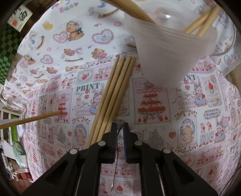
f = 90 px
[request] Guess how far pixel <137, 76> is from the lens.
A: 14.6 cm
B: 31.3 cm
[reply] A: 14.6 cm
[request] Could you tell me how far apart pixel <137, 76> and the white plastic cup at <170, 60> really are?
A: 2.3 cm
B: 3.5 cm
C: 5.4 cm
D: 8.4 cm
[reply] D: 8.4 cm
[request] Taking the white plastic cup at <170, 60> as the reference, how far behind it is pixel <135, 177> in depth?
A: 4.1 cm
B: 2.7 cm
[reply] A: 4.1 cm
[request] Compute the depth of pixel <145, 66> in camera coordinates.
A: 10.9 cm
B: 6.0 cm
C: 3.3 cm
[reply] A: 10.9 cm
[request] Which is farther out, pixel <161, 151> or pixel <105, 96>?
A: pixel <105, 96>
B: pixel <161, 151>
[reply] A: pixel <105, 96>
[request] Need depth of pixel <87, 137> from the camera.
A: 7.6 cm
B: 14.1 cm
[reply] B: 14.1 cm
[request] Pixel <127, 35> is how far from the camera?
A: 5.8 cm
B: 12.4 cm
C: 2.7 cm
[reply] B: 12.4 cm
